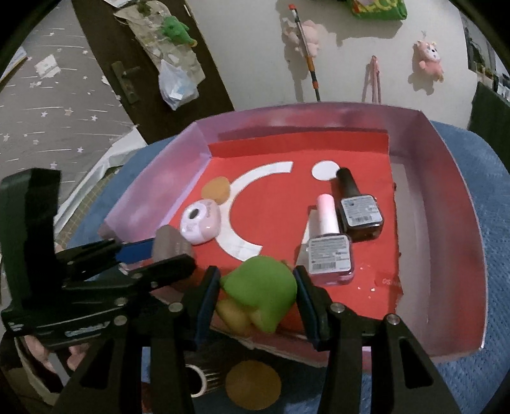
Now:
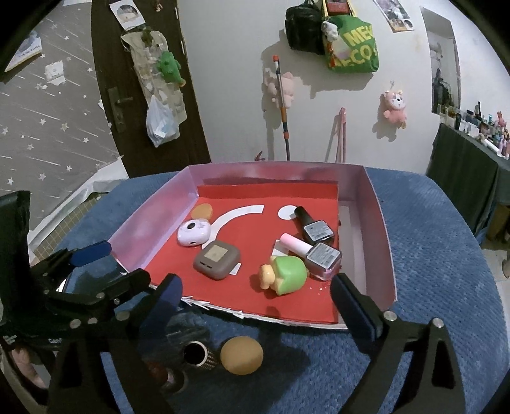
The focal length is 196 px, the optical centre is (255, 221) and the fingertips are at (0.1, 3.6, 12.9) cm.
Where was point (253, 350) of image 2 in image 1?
[268, 379]
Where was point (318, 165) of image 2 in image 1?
[360, 108]
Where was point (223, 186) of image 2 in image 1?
[240, 141]
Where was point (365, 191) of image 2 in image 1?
[428, 144]
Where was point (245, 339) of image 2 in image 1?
[258, 366]
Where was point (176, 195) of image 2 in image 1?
[184, 158]
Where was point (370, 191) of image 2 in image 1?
[437, 144]
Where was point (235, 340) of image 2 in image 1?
[244, 366]
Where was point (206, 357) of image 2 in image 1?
[204, 386]
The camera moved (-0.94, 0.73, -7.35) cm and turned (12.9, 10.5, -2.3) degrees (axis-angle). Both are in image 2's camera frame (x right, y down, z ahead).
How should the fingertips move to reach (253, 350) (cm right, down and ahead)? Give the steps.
In image 1: (268, 379)
Lens distortion: too large to triangulate
Depth by eye ~ 14.1 cm
Right of the camera ~ -0.1 cm
Down from the camera ~ 11.0 cm
From the fingertips = (right, down, depth) - fingertips = (-0.1, 11.0, 14.1) - (0.1, 3.6, 12.9) = (-0.2, 7.4, 1.2) cm
Would the fingertips close on that exact spot? no
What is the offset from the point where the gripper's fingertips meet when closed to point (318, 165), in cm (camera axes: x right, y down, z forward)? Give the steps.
In image 1: (360, 108)
Lens distortion: too large to triangulate
Depth by eye ~ 27.8 cm
Right of the camera ~ 9.5 cm
Down from the camera ~ -8.4 cm
From the fingertips = (right, down, depth) - fingertips = (9.5, -8.4, 27.8) - (0.1, 3.6, 12.9) = (9.4, -12.0, 14.9) cm
Would the fingertips close on that exact spot? no
